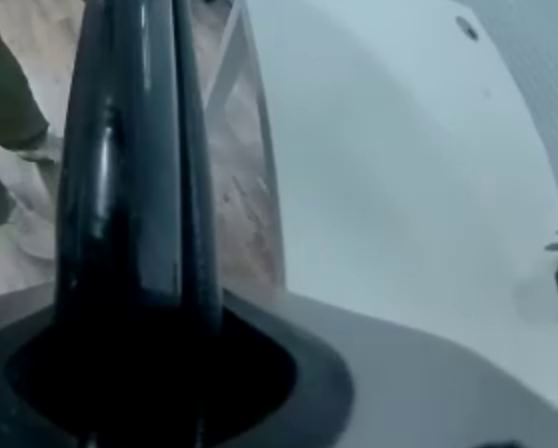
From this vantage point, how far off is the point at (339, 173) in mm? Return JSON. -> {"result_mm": 334}
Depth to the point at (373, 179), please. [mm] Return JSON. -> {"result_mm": 351}
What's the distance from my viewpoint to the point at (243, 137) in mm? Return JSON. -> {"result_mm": 1157}
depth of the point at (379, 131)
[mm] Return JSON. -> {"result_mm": 372}
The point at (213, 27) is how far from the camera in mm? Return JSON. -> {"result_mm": 1196}
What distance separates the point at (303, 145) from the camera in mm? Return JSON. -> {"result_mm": 322}
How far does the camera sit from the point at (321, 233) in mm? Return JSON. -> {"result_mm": 311}
